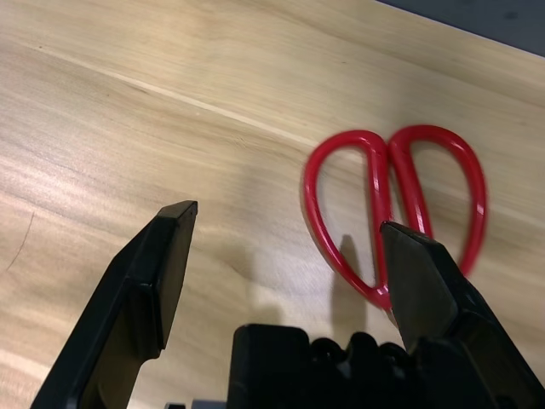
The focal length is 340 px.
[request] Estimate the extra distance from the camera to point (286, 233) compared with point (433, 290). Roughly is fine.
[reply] Something like 7 cm.
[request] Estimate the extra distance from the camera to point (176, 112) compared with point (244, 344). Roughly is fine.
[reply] Something like 11 cm.
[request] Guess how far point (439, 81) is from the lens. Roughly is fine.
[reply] Roughly 17 cm.
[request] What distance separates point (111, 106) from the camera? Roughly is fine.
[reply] Close to 17 cm.
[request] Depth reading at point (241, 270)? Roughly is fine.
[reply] Close to 15 cm.
